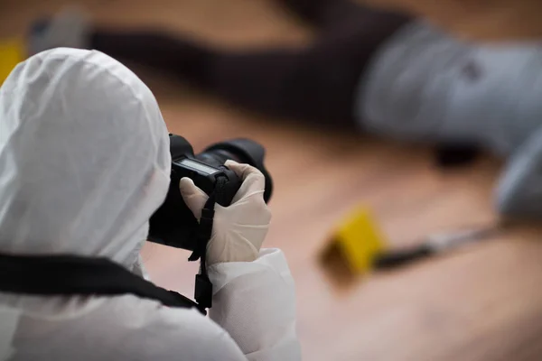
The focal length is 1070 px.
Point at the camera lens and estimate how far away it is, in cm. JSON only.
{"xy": [238, 156], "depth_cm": 141.1}
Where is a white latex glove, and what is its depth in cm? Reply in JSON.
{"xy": [234, 217], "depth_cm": 133.5}
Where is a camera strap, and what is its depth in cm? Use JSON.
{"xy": [202, 245], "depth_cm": 132.7}
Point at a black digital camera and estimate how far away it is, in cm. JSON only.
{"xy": [205, 179], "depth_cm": 131.3}
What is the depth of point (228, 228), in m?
1.329
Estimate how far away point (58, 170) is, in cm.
116.8
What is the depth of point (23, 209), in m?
1.174
